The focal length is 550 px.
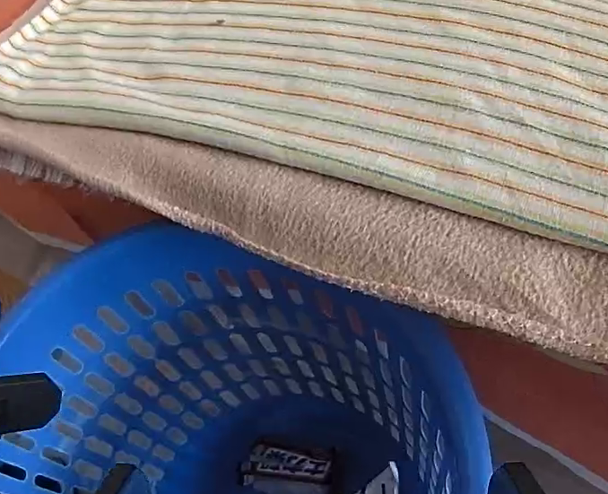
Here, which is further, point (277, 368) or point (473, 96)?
point (277, 368)

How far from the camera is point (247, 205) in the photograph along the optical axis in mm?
173

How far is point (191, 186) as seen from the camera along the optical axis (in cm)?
18.3

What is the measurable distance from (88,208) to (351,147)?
0.635 feet

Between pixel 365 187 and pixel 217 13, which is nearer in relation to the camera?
pixel 365 187

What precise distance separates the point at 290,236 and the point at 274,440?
28.9cm

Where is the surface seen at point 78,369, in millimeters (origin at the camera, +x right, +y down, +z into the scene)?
(-126, 65, 283)

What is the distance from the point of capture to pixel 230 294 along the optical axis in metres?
0.285

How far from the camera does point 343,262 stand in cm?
15.8

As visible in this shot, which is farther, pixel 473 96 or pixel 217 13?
pixel 217 13

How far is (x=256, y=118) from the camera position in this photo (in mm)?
186

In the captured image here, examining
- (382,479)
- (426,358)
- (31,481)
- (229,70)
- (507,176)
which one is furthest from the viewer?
(382,479)

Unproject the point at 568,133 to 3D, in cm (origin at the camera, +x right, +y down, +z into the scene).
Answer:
(8.0, -3.7, 15.4)

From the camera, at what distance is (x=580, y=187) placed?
5.61 inches

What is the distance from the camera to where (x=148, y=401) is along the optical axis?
334 millimetres

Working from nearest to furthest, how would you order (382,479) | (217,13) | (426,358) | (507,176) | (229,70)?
(507,176)
(426,358)
(229,70)
(217,13)
(382,479)

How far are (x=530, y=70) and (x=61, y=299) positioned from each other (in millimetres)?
231

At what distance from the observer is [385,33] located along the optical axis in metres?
0.198

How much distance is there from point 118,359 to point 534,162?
0.245m

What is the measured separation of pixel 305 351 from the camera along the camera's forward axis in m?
0.320

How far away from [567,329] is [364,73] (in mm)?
111

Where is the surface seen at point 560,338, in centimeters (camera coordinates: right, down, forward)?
(6.4, 2.1, 12.6)
